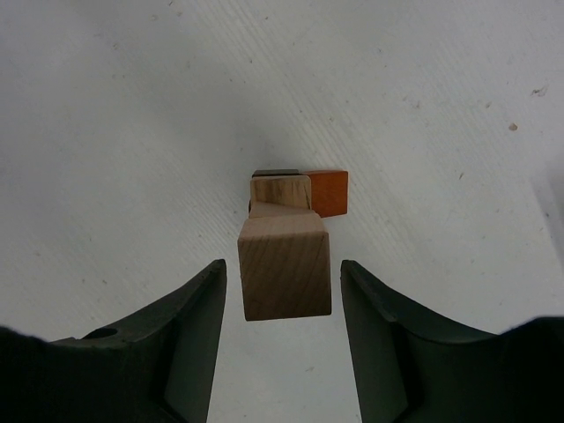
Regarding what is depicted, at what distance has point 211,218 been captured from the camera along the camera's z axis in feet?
0.794

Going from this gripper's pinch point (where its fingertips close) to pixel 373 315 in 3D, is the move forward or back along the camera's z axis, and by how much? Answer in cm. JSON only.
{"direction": "back", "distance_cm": 5.9}

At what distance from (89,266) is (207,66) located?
0.163 metres

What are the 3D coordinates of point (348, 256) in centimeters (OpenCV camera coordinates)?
(4.3, 2.9, 25.2)

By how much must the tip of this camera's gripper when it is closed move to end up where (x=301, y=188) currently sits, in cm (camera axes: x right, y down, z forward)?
(0.7, -3.2, 1.7)

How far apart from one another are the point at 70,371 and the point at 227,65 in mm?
211

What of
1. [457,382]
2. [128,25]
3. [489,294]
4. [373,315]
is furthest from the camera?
[489,294]

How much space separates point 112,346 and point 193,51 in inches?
8.34

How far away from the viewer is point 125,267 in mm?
248

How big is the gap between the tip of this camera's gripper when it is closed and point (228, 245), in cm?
10.6

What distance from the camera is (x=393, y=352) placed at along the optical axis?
74mm

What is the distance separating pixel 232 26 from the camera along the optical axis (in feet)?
0.709

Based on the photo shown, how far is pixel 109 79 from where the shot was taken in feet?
0.725

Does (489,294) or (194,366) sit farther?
(489,294)

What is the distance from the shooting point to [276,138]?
0.231 m

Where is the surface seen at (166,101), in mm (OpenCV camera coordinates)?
(-80, -75, 225)

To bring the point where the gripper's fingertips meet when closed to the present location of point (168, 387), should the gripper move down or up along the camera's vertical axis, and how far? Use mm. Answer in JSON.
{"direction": "down", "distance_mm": 18}

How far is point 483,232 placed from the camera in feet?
0.818

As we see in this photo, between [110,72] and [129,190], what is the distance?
7.7cm

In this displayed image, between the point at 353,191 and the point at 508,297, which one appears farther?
the point at 508,297

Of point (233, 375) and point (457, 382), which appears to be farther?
point (233, 375)

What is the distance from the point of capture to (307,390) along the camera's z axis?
10.89 inches

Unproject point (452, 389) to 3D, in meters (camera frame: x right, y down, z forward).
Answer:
(0.026, 0.028, 0.055)

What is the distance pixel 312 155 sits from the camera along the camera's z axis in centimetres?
23.5

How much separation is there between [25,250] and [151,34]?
17.4 cm

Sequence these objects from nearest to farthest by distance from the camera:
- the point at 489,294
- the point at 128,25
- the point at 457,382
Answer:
the point at 457,382 → the point at 128,25 → the point at 489,294

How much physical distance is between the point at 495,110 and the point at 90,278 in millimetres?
307
